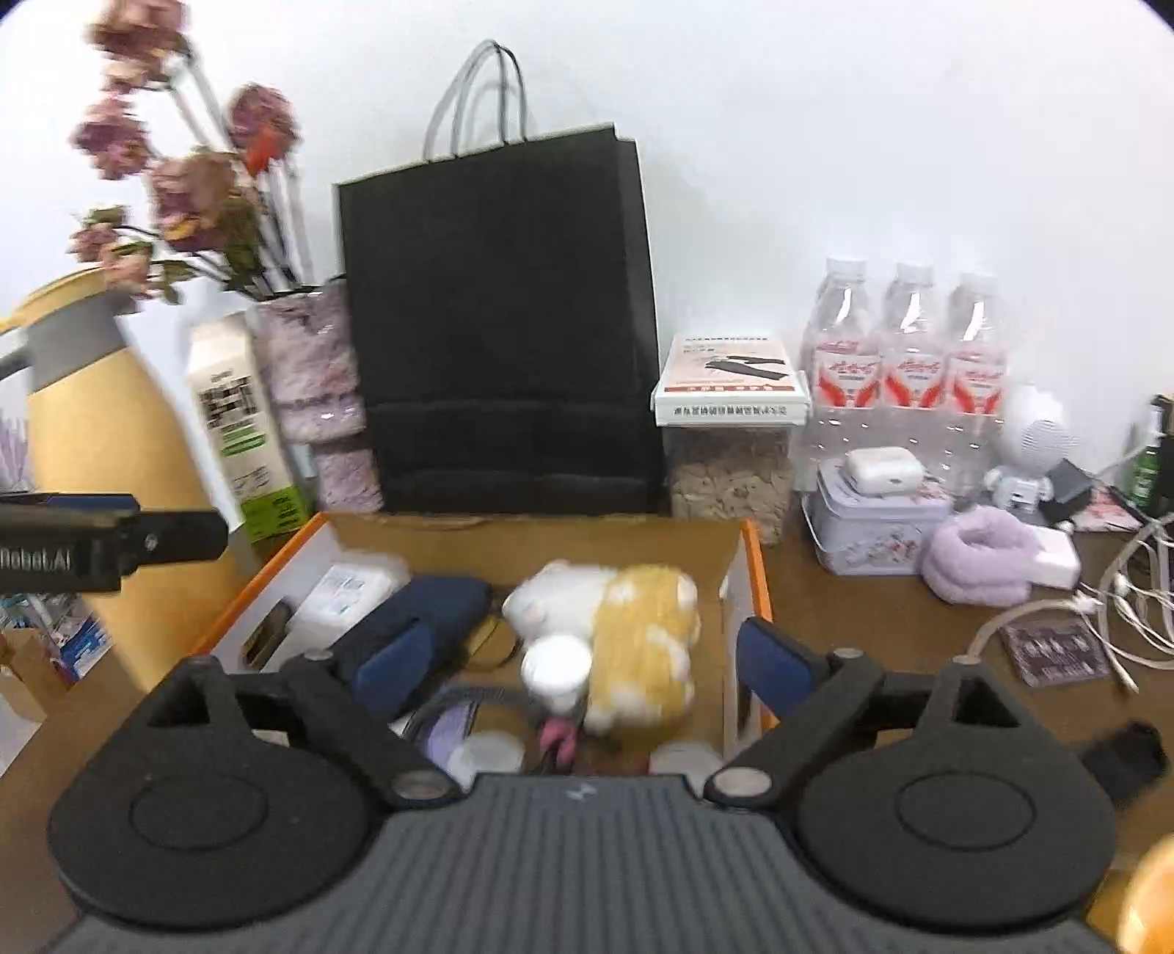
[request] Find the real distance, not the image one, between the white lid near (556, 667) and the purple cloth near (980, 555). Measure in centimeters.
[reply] 29.9 cm.
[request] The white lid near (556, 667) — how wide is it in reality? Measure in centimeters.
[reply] 3.9 cm.
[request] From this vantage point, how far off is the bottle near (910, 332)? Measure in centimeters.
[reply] 38.8 cm.
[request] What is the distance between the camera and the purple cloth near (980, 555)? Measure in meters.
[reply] 0.311 m.
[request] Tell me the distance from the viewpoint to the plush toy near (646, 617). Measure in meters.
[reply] 0.296 m.
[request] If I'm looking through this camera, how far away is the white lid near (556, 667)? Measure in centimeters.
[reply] 29.5 cm.
